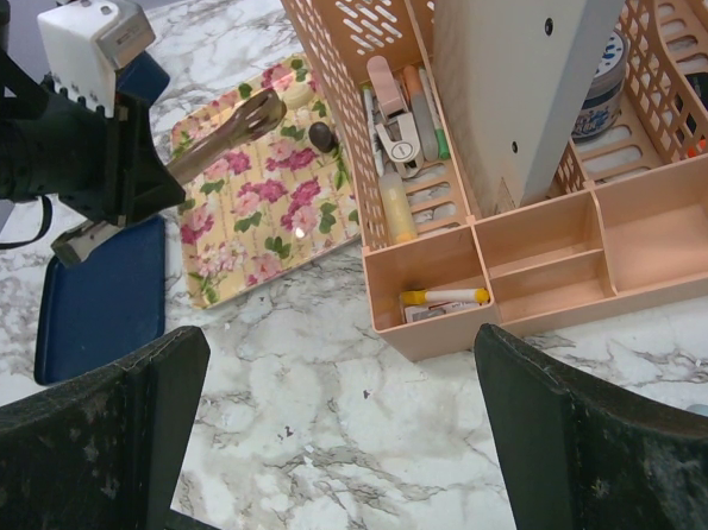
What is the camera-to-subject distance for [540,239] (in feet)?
1.162

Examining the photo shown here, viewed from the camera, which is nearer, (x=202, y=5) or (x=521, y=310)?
(x=521, y=310)

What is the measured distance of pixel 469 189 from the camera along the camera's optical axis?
0.436 metres

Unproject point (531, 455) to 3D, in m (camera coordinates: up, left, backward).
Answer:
(-0.042, -0.039, -0.100)

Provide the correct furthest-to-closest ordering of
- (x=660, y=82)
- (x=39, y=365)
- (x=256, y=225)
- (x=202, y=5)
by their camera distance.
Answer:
1. (x=202, y=5)
2. (x=39, y=365)
3. (x=256, y=225)
4. (x=660, y=82)

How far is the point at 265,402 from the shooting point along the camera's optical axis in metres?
0.430

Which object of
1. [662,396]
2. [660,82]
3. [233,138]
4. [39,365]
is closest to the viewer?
[662,396]

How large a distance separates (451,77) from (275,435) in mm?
363

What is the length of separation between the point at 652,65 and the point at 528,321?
22.1 centimetres

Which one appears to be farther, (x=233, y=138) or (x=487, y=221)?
(x=233, y=138)

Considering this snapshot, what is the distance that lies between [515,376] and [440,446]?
0.275 meters

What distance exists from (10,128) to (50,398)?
10.56 inches

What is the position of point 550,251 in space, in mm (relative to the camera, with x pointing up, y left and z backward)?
(11, -158, -372)

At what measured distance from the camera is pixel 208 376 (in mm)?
466

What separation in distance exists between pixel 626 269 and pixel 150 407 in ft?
1.123

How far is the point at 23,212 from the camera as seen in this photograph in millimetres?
717

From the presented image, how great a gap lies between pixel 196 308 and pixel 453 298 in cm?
28.9

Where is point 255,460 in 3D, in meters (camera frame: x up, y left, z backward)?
(-0.174, 0.088, -0.410)

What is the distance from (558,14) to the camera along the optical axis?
223 millimetres

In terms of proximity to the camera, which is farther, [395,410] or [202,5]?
[202,5]

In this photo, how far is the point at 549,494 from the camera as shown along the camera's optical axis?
91 mm

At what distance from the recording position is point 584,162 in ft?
1.343

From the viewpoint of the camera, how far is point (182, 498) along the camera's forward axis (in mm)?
421
